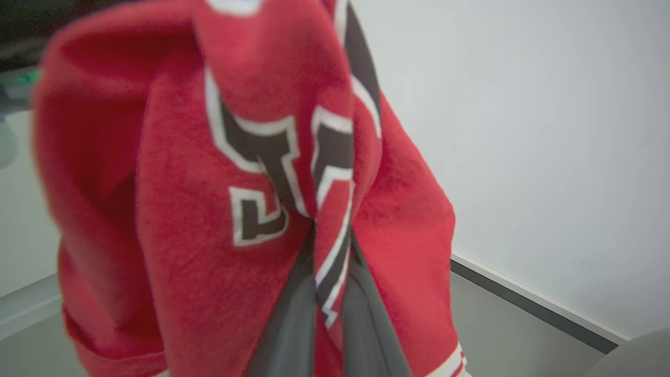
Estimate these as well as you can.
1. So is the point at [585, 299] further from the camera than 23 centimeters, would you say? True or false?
True
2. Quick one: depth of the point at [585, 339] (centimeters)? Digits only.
56.5
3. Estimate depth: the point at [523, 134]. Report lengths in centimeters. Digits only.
53.2
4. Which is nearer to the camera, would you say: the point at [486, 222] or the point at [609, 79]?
point at [609, 79]
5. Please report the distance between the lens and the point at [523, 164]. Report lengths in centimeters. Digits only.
55.2
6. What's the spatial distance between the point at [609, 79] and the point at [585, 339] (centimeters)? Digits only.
56.8
